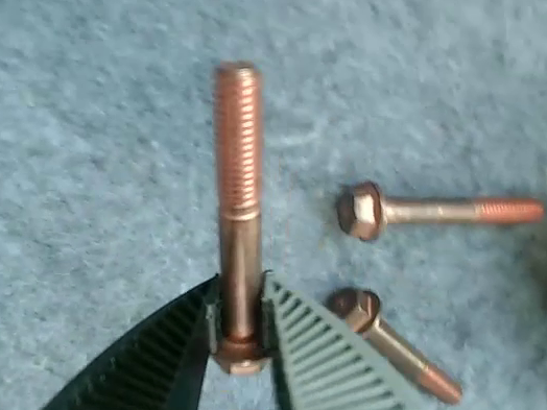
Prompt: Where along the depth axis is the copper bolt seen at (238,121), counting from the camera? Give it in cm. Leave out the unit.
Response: 10.3

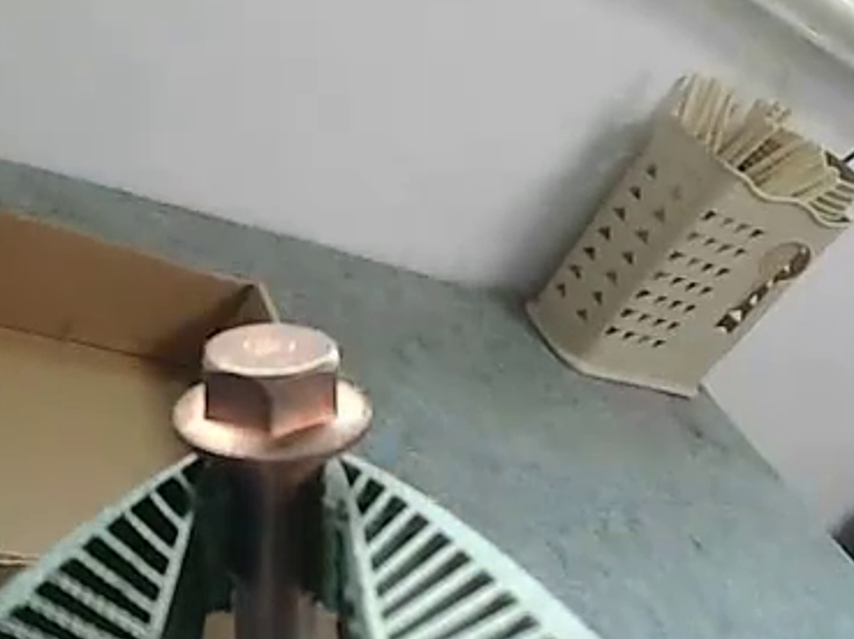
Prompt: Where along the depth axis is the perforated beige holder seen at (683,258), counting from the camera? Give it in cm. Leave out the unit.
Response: 71.4

